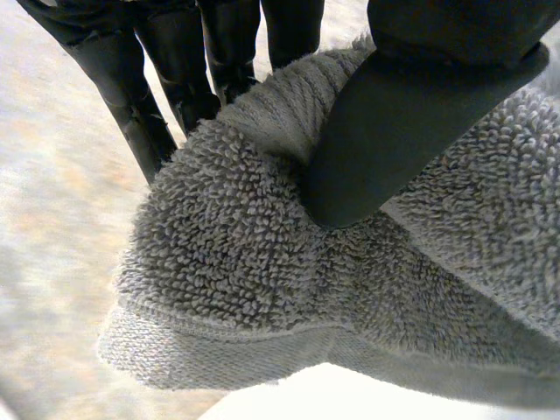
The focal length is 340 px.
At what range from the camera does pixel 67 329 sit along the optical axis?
52.7 centimetres

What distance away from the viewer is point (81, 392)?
1.742 feet

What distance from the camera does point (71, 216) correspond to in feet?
1.737

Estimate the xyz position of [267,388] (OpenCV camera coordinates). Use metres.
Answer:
(-0.021, 0.270, 0.526)

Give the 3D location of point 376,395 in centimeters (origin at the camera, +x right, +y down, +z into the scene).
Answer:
(10.6, 20.2, 37.8)

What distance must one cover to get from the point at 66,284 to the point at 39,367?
0.422 ft

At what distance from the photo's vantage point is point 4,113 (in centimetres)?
50.9

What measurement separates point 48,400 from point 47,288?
6.74 inches

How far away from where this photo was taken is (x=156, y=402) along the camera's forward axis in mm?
556

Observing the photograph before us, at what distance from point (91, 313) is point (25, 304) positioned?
3.65 inches

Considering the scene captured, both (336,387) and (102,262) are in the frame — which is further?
(102,262)

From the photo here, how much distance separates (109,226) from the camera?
0.542m

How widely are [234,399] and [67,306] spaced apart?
30.1cm

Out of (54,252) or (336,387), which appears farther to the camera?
(54,252)

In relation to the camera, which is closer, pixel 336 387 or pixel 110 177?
pixel 336 387

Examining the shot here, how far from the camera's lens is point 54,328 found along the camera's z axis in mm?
523

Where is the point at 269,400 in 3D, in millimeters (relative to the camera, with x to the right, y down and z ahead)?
(-16, 273, 497)

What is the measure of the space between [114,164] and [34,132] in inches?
4.80

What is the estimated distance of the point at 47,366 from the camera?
1.709 ft

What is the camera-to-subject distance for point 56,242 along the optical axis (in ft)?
1.721

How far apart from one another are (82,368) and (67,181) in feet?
0.962
